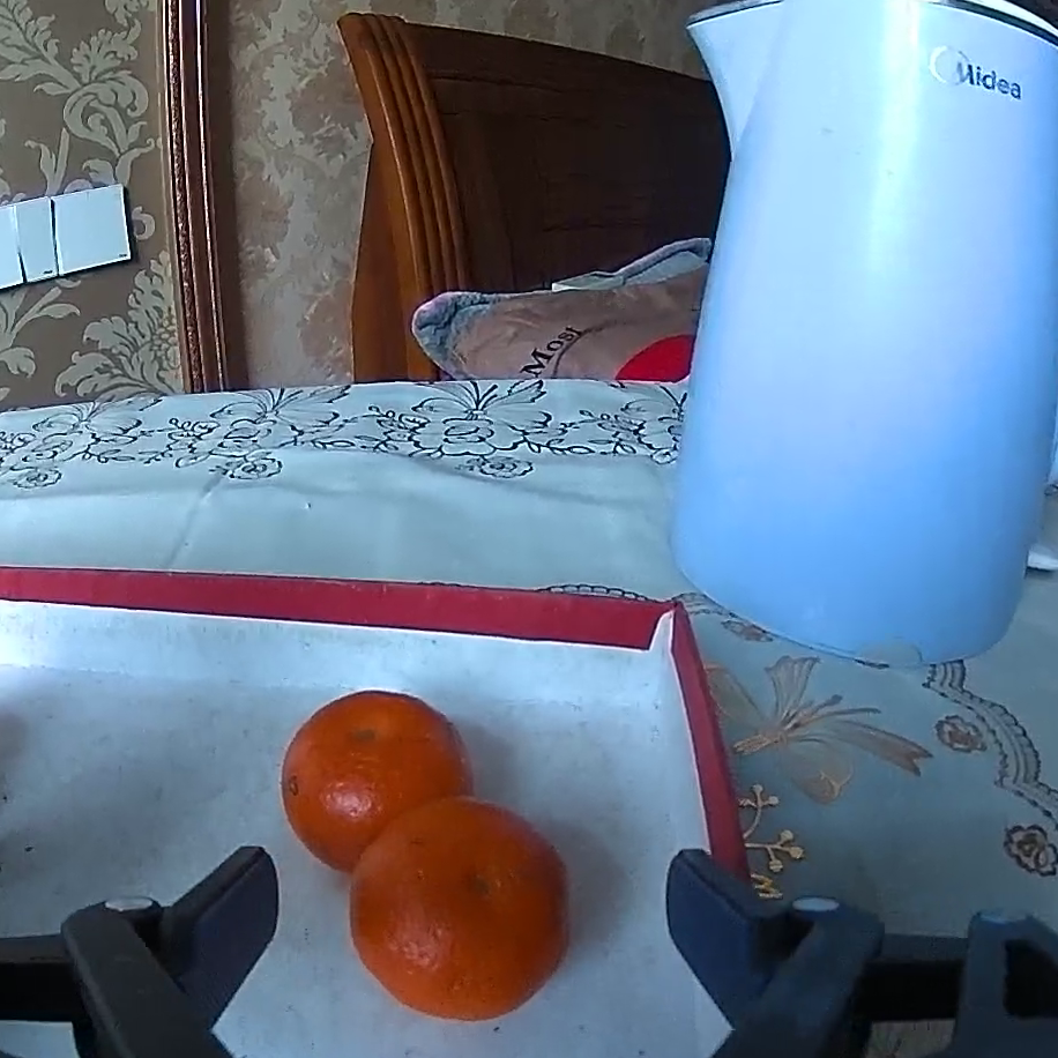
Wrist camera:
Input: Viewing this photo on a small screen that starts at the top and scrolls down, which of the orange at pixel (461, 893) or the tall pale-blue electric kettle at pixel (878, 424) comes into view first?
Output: the tall pale-blue electric kettle
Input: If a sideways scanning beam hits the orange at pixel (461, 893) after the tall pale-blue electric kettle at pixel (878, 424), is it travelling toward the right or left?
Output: left
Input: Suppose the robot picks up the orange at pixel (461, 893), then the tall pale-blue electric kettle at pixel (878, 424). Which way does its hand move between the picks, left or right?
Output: right
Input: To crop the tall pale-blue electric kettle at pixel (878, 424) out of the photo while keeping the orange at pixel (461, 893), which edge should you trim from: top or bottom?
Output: top
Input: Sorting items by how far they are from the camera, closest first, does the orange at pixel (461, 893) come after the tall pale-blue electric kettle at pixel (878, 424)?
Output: no
